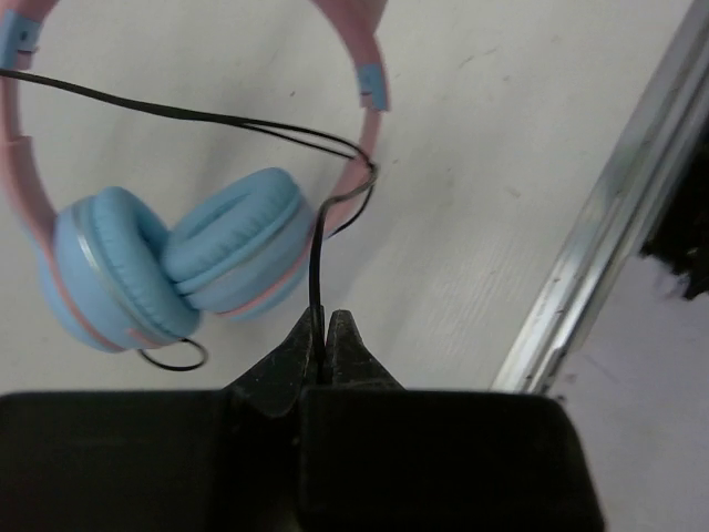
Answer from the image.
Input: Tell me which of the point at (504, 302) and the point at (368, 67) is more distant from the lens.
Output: point at (504, 302)
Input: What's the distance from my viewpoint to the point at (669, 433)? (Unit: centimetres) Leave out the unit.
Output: 34.2
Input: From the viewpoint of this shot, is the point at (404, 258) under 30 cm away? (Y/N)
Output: N
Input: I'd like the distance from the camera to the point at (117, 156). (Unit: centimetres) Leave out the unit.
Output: 36.6
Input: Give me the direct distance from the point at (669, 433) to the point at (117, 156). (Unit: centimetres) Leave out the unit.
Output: 50.5
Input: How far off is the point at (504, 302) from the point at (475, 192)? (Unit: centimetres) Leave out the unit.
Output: 9.2
